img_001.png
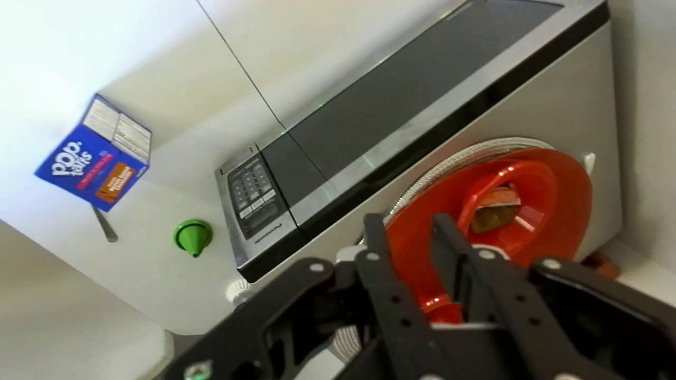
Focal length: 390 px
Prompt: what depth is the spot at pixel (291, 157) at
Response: 22.9 in

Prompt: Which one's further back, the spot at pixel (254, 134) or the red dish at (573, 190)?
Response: The spot at pixel (254, 134)

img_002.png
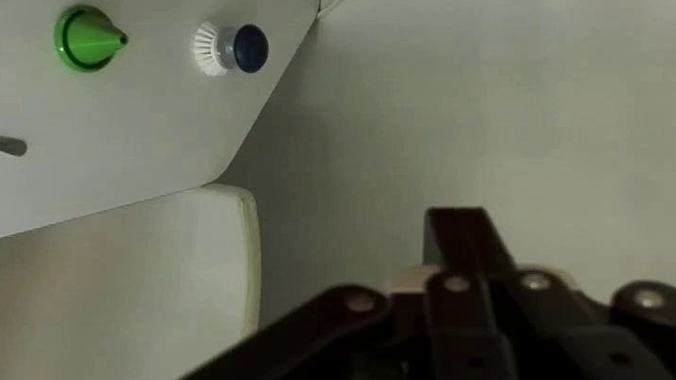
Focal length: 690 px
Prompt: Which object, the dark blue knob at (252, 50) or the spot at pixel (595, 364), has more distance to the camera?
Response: The dark blue knob at (252, 50)

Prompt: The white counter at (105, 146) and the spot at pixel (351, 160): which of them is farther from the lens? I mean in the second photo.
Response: The spot at pixel (351, 160)

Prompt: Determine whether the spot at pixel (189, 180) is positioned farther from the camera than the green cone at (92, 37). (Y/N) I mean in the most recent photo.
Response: Y

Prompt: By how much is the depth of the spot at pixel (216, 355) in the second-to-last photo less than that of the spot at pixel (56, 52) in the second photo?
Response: 24.8 in

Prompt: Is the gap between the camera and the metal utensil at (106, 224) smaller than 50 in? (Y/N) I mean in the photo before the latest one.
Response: Y

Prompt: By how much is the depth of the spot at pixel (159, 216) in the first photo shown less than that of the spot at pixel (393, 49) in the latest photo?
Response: 11.3 in

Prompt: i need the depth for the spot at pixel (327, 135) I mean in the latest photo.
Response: 43.4 in

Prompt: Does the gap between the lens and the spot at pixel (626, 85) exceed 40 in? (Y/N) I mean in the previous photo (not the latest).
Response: N

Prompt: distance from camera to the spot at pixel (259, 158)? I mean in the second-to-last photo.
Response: 24.8 in

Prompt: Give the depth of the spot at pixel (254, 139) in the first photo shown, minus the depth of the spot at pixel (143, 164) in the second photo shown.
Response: -4.8 in

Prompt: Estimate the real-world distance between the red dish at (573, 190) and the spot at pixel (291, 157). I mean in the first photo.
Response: 16.5 in

